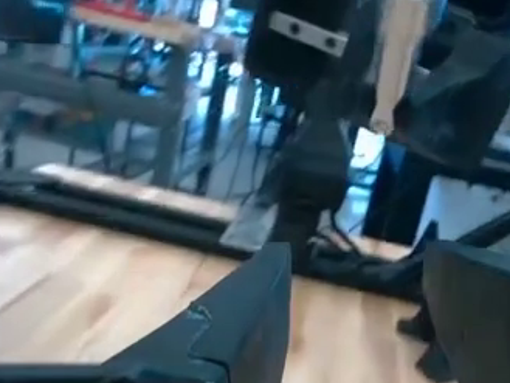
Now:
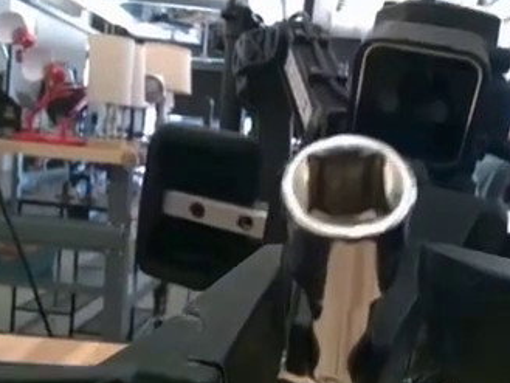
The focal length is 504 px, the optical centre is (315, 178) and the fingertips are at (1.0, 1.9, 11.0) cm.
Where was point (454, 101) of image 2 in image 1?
out of view
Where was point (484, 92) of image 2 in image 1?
out of view
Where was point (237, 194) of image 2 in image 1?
[326, 22]
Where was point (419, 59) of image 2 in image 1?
out of view
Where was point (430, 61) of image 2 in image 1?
out of view
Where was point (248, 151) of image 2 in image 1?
out of view
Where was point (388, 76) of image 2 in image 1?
out of view
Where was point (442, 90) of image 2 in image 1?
out of view
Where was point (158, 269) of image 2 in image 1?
[262, 73]
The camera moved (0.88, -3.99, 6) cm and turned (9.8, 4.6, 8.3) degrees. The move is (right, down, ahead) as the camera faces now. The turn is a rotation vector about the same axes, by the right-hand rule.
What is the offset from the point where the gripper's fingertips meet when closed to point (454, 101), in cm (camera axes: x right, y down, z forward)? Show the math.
In image 1: out of view, so can't triangulate
Depth ~ 18.5 cm
Right of the camera = (x - centre x) * depth / focal length = (454 - 315) * 18.5 / 504 = 5.1 cm
Down from the camera = (y - centre y) * depth / focal length = (101 - 178) * 18.5 / 504 = -2.8 cm
Offset = (right, down, depth) - fingertips = (5.1, -2.8, 18.5) - (1.0, 1.9, 11.0) = (4.1, -4.7, 7.5) cm
Between the fingers? no
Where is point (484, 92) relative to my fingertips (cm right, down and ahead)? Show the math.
In image 1: out of view, so can't triangulate
Depth ~ 18.1 cm
Right of the camera = (x - centre x) * depth / focal length = (484 - 315) * 18.1 / 504 = 6.1 cm
Down from the camera = (y - centre y) * depth / focal length = (92 - 178) * 18.1 / 504 = -3.1 cm
Offset = (right, down, depth) - fingertips = (6.1, -3.1, 18.1) - (1.0, 1.9, 11.0) = (5.1, -5.0, 7.1) cm
Between the fingers? no
